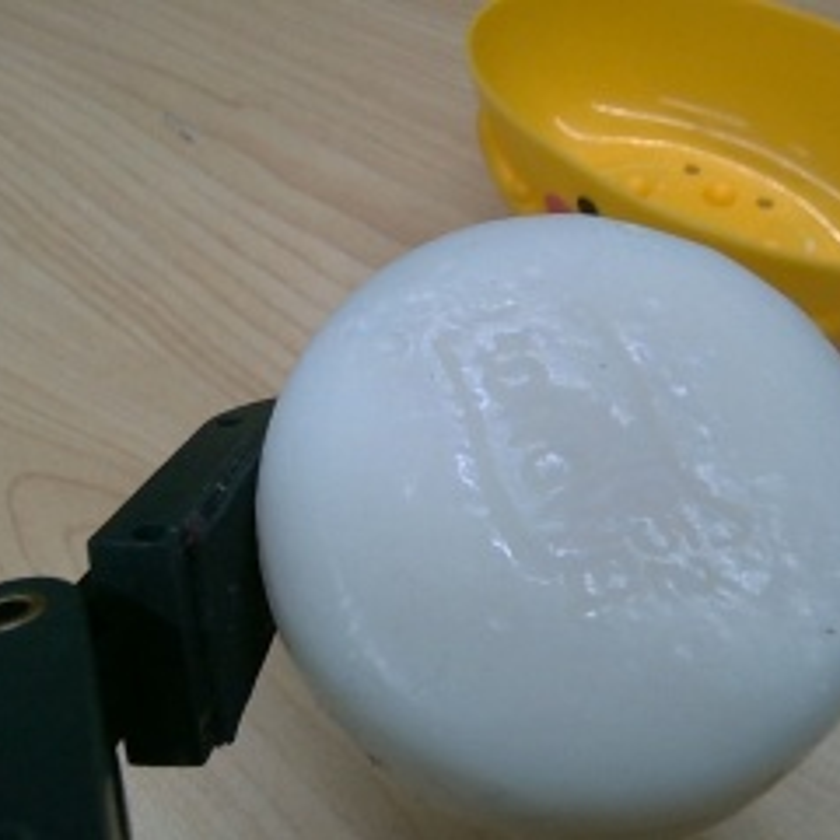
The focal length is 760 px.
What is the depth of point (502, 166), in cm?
16.6
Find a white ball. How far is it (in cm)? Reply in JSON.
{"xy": [582, 509], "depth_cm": 6.0}
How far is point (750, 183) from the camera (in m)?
0.195
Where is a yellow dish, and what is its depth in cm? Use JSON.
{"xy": [719, 120], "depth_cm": 19.8}
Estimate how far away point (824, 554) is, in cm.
6.0
